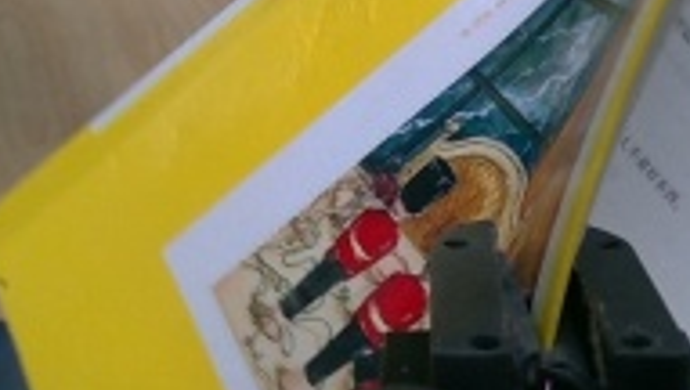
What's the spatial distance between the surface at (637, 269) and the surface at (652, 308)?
1.1 cm

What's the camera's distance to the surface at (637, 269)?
9.0 cm

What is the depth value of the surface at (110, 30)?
41.0 cm

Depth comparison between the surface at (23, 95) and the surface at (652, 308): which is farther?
the surface at (23, 95)

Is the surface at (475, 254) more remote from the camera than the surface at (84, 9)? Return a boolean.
false

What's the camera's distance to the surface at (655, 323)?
7.7 cm

